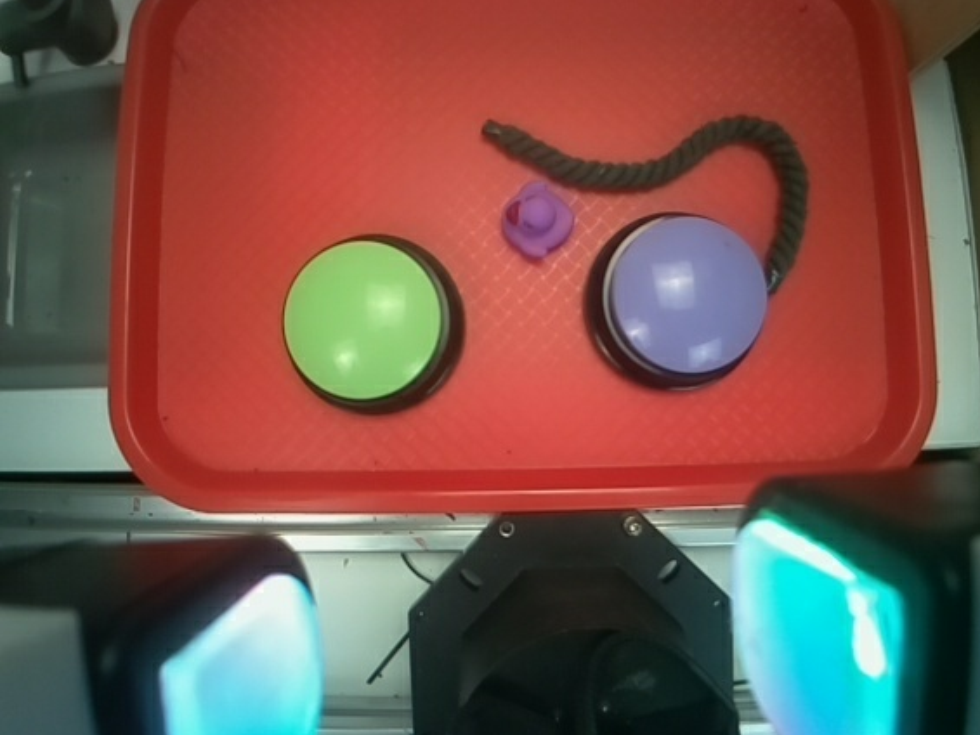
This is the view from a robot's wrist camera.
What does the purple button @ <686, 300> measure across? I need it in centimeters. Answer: I'd say 7.4 centimeters.
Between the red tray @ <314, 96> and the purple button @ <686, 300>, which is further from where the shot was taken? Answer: I think the red tray.
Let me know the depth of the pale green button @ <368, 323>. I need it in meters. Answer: Around 0.252 meters.
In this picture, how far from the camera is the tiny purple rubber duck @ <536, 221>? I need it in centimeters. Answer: The tiny purple rubber duck @ <536, 221> sits about 26.3 centimeters away.
